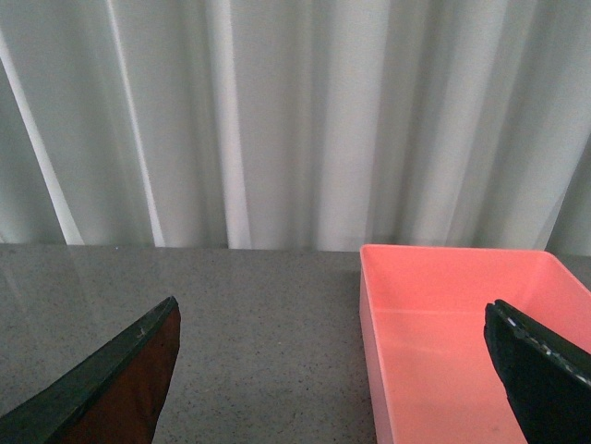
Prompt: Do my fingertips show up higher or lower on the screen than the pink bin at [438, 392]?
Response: Higher.

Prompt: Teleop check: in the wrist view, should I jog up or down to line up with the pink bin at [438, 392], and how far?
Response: Down: 29.7 centimeters.

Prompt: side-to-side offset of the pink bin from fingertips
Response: Right: 15.2 centimeters.

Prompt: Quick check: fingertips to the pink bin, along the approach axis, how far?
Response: 18.7 centimeters.

